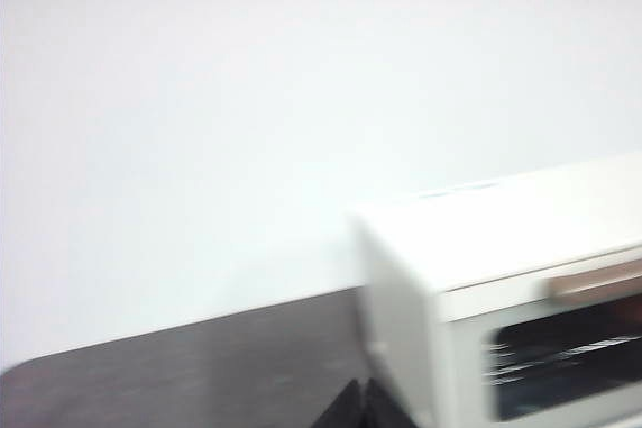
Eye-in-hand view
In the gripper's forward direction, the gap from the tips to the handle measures 21.7 cm.
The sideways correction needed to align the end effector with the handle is 17.9 cm right.
